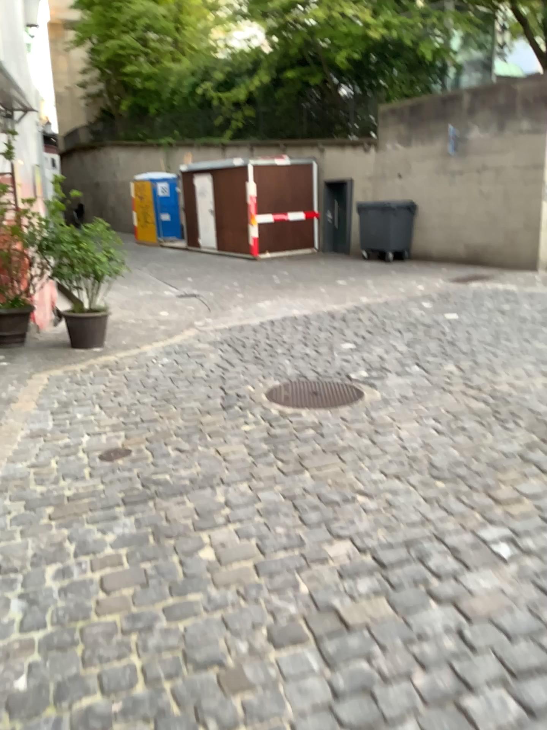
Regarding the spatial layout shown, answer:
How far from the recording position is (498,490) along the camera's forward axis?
2.91 m

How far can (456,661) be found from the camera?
6.08ft

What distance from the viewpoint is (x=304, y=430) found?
12.2 ft

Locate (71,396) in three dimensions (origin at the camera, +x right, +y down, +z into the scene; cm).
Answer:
(-157, 26, 462)

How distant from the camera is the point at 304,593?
7.18 ft

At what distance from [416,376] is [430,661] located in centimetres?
313

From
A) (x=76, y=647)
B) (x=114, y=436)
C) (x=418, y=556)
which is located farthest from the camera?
(x=114, y=436)

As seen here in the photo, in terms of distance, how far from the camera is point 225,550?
2.46 meters

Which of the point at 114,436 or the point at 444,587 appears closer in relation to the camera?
the point at 444,587

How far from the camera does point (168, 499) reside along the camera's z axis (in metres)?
2.90

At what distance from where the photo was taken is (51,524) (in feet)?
8.84

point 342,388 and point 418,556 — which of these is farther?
point 342,388

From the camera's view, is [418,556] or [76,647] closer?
[76,647]

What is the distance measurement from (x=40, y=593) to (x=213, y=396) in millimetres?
2371

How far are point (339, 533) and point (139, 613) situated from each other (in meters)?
0.89

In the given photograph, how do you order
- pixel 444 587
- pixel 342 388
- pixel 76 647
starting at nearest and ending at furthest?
pixel 76 647
pixel 444 587
pixel 342 388

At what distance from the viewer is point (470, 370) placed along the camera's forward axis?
4.87 meters

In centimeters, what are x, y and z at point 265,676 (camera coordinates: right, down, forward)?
(-3, 95, 182)

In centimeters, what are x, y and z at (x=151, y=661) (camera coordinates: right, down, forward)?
(-39, 94, 188)

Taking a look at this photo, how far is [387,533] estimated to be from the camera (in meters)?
2.55

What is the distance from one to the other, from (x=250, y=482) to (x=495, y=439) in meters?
1.50

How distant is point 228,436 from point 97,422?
0.98 metres

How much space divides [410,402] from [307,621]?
7.90 feet
